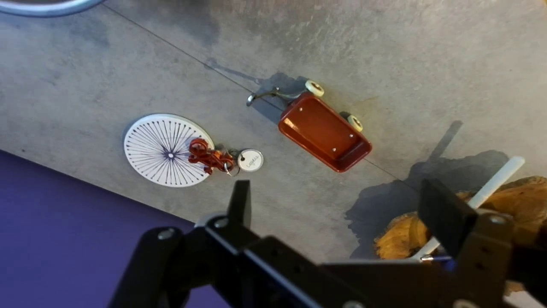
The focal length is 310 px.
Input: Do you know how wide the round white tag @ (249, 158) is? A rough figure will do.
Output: roughly 3 cm
